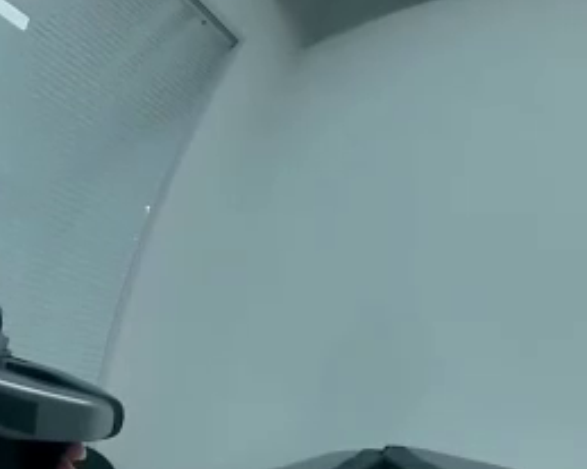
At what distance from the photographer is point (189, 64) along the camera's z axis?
1.418 metres

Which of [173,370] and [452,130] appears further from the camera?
[173,370]

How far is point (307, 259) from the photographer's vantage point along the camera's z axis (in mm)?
1091

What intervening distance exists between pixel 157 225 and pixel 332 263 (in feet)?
2.237

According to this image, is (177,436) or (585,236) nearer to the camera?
(585,236)

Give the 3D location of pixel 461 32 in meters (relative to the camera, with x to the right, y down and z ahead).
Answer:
(0.588, -0.796, 1.117)

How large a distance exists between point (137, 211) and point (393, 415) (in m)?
1.090

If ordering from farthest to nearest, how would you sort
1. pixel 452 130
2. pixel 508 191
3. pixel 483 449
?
1. pixel 452 130
2. pixel 508 191
3. pixel 483 449

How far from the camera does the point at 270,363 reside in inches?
39.50

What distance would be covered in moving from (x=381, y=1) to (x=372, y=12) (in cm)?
10.4

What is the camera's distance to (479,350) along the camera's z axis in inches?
25.15

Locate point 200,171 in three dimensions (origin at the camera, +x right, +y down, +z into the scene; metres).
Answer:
(-0.374, -0.254, 1.413)

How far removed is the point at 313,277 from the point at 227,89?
968 mm

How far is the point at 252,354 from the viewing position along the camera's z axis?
3.493ft

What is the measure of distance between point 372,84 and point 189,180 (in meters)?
0.800

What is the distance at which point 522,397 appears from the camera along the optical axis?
53.6cm

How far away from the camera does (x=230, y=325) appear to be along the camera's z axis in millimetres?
1198

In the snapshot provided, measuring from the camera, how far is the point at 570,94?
2.404ft

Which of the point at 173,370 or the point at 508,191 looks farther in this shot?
the point at 173,370

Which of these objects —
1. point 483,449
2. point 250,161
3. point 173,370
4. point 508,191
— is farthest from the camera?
point 250,161

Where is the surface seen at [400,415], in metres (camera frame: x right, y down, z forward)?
(0.230, 0.421, 0.693)

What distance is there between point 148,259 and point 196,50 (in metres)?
0.887

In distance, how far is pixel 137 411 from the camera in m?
1.101
